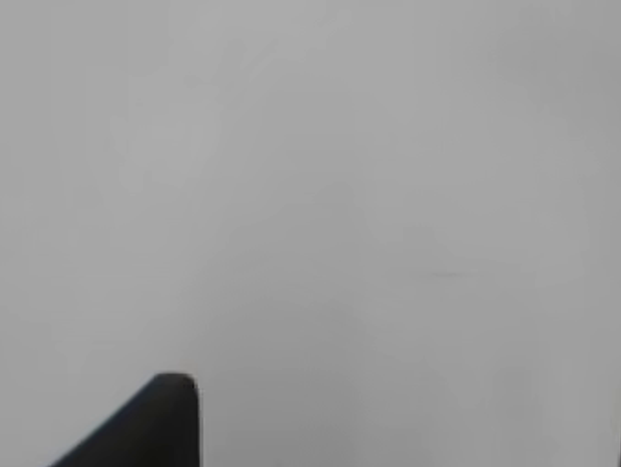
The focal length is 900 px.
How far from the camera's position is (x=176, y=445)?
4.32 inches

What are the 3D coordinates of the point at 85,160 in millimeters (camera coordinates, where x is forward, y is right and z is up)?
(463, -111, 37)

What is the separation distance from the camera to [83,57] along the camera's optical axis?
51.0 cm

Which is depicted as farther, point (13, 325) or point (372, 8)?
point (372, 8)

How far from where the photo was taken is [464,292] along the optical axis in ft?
1.294

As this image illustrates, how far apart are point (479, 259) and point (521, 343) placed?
4.6 cm

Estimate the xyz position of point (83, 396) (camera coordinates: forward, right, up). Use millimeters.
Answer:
(385, -91, -66)

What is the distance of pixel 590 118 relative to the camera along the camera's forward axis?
449mm

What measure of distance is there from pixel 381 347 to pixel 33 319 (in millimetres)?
152

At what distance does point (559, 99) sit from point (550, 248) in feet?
0.317

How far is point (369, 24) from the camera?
0.506 m

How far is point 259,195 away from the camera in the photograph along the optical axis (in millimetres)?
439

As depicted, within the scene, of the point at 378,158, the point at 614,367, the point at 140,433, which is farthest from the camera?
the point at 378,158

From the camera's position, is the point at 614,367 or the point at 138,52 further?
the point at 138,52

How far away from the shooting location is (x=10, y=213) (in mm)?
447

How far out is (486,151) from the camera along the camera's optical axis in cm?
44.2

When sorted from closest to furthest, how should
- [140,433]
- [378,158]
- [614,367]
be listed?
[140,433] → [614,367] → [378,158]

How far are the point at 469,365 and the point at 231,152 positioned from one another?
165 mm

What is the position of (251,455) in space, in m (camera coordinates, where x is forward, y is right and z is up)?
(0.361, -0.022, -0.086)

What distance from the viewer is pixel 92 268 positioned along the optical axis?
1.386 ft

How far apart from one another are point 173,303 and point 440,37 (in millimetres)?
212

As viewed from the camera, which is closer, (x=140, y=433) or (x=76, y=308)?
(x=140, y=433)

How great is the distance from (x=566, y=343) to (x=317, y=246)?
120mm
